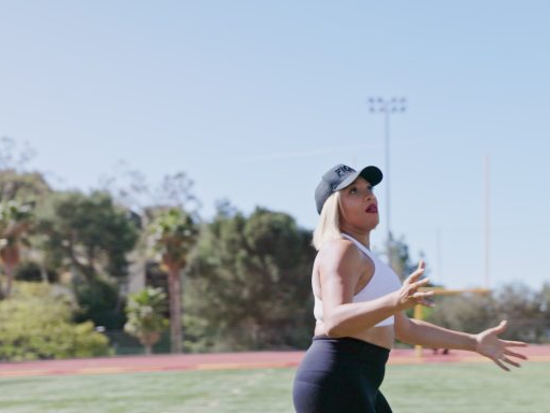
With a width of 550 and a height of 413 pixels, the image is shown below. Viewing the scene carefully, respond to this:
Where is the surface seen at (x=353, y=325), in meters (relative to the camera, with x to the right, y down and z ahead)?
(0.24, 0.36, 2.75)

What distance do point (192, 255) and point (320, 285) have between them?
43.7m

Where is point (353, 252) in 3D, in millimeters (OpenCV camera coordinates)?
(252, 146, 2868)

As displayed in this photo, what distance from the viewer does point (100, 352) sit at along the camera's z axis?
38.3 metres

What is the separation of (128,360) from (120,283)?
25.9 metres

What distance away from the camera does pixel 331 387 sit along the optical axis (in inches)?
113

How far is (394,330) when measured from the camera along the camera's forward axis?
3.42 m

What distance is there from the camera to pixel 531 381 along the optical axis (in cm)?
1335

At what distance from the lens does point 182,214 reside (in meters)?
41.9

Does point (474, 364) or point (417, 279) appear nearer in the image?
point (417, 279)

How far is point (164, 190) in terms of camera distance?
6334cm

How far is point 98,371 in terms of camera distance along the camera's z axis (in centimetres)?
2053

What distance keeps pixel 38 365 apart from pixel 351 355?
83.5 feet

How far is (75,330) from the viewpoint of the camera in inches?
1523

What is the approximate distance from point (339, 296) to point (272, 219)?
139 feet

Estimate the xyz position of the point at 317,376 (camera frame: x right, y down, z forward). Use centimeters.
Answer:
(14, 55, 288)

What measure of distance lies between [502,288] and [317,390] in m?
36.3

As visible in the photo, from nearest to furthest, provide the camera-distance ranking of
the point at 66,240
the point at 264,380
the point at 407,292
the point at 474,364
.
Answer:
the point at 407,292 → the point at 264,380 → the point at 474,364 → the point at 66,240

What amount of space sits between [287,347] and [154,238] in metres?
7.76

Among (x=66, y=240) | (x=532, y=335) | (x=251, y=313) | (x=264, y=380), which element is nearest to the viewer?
(x=264, y=380)

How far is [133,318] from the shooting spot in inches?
1535

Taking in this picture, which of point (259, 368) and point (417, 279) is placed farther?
point (259, 368)

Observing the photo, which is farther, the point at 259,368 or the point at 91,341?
the point at 91,341
